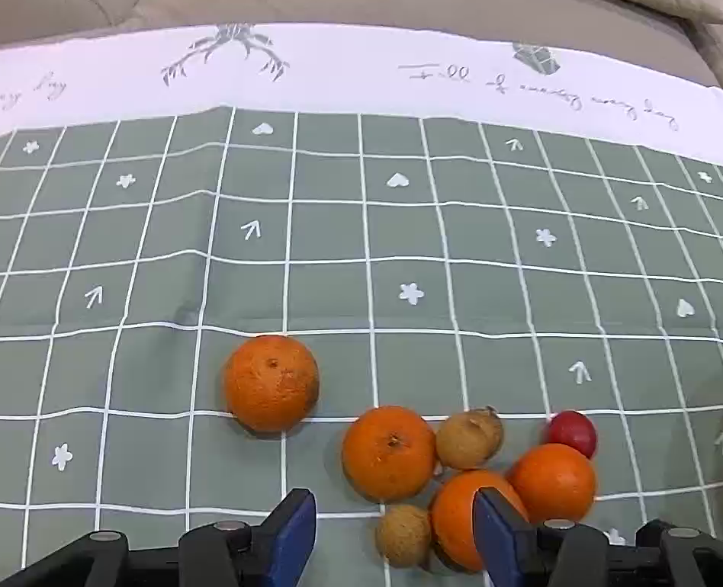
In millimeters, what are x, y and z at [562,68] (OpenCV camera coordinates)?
(192, -226, 505)

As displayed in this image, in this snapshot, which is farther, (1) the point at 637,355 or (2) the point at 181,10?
(2) the point at 181,10

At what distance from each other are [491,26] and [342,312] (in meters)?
0.39

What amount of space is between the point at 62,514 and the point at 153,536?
0.168 feet

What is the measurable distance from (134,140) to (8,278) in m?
0.14

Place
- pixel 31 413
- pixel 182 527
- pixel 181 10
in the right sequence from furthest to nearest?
pixel 181 10 > pixel 31 413 > pixel 182 527

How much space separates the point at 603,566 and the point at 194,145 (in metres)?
0.38

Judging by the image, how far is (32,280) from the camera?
31.5 centimetres

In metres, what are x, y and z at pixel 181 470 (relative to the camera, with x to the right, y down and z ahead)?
(-0.088, 0.083, 0.256)

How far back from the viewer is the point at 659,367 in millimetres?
316

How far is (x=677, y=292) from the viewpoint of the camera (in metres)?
0.35

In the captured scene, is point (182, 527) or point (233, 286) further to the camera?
point (233, 286)

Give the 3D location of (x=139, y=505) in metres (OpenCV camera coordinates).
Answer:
(-0.107, 0.098, 0.243)

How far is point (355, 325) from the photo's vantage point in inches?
12.34

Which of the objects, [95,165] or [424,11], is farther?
[424,11]

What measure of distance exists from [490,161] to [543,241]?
8.1cm

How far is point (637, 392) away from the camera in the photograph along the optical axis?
30.5 centimetres

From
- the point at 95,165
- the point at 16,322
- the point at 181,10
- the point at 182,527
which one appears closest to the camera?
the point at 182,527

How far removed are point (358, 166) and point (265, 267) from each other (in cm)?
10.7

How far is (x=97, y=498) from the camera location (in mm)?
242

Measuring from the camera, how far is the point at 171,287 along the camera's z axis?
1.028 ft

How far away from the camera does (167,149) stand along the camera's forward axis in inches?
15.25

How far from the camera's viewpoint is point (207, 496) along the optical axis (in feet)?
0.82
